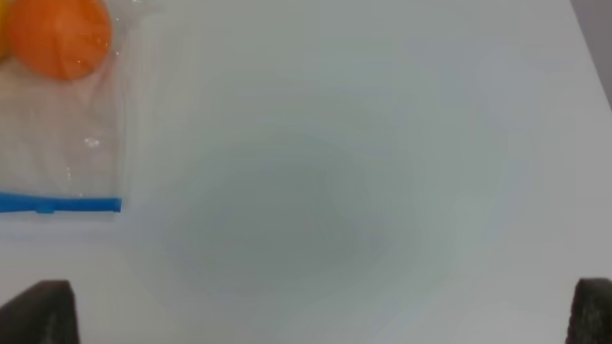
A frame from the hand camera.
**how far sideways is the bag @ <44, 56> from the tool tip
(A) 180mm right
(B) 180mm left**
B

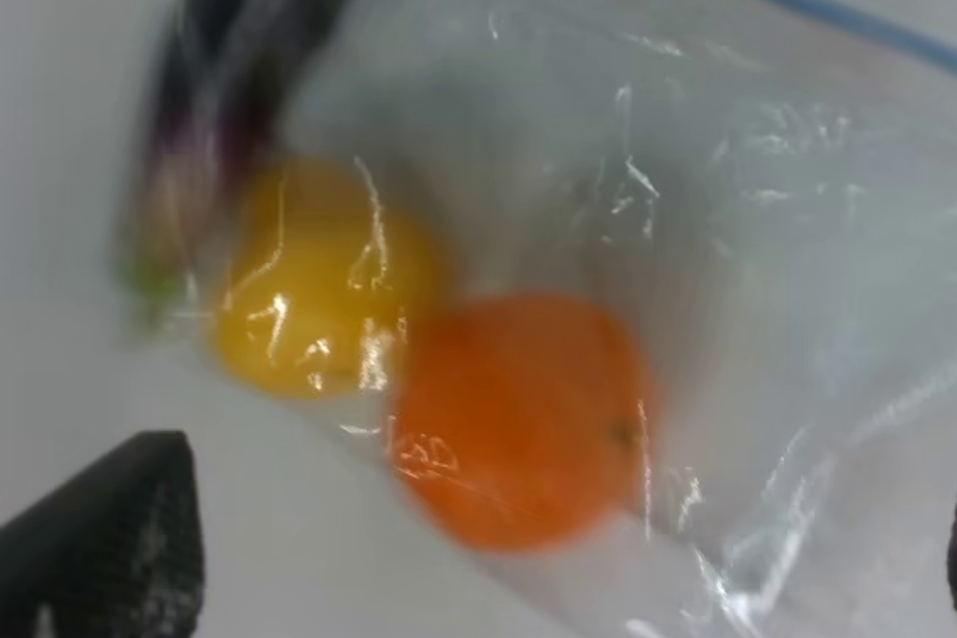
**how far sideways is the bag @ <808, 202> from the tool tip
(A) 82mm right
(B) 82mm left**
A

